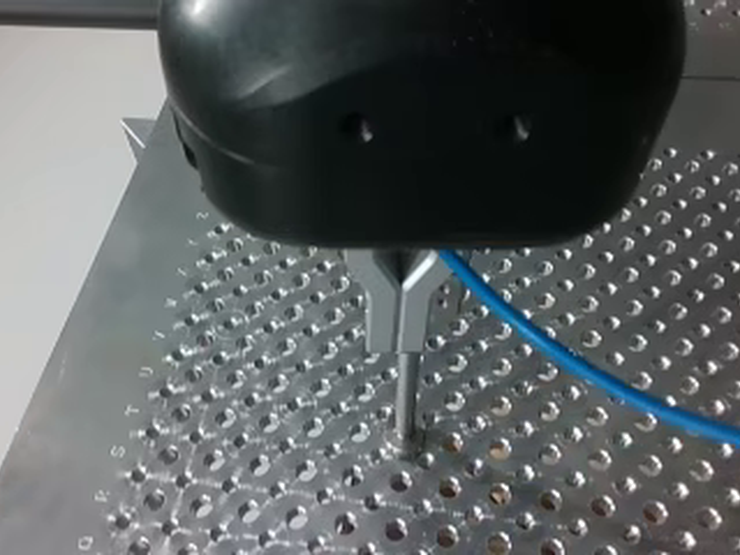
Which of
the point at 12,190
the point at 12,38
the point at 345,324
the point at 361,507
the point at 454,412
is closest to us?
the point at 361,507

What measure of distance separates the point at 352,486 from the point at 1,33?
495 mm

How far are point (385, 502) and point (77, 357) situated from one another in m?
0.162

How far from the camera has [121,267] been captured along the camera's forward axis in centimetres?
36.3

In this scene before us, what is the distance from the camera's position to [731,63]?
0.449m

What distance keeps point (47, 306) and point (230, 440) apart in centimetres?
15.1

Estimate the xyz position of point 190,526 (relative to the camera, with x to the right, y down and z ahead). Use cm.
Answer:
(-7.3, 10.1, 28.0)

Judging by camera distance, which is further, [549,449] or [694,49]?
[694,49]

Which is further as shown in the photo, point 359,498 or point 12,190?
point 12,190

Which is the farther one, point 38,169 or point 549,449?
point 38,169

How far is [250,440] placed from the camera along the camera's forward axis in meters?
0.302

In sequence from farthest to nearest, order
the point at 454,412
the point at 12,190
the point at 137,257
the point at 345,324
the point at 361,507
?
the point at 12,190, the point at 137,257, the point at 345,324, the point at 454,412, the point at 361,507

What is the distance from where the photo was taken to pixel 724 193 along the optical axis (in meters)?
0.382

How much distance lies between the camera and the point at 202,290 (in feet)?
1.169

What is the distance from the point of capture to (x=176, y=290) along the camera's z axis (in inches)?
13.91

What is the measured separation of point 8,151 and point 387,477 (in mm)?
348

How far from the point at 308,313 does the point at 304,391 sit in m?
0.043

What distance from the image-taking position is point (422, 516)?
0.280m

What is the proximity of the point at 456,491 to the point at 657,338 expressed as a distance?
0.119 meters

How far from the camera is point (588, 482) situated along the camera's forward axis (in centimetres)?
28.7

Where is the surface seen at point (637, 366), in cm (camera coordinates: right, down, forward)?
(11.9, 4.0, 31.9)

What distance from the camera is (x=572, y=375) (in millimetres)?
317

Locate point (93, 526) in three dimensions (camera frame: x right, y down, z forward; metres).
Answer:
(-0.112, 0.101, 0.280)
